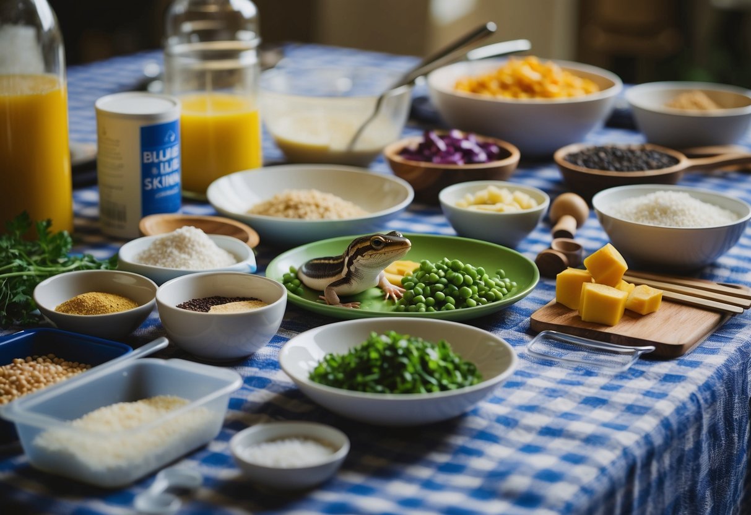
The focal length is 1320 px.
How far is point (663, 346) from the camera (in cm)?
106.5
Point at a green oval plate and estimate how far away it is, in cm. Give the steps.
Location: (416, 252)
Opposite edges: (266, 275), (538, 272)
Size in pixels = √((538 − 266)² + (275 − 272)²) = 272 px
True size ≈ 24.7 cm
Depth = focal length × true size / size in pixels = 1320 × 24.7 / 272 = 119.9 cm
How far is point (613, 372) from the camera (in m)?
1.041
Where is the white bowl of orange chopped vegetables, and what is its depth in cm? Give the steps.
Location: (525, 99)
Opposite edges: (429, 94), (612, 104)
Size in pixels = √((612 − 429)² + (104 − 94)²) = 183 px
True size ≈ 21.8 cm
Depth = focal length × true size / size in pixels = 1320 × 21.8 / 183 = 157.2 cm
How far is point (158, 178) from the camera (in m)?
1.276
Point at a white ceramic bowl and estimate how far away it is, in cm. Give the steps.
Location: (397, 403)
Opposite edges: (282, 367), (514, 369)
Size in pixels = √((514 − 282)² + (369 − 367)²) = 232 px
True size ≈ 17.3 cm
Depth = focal length × true size / size in pixels = 1320 × 17.3 / 232 = 98.4 cm
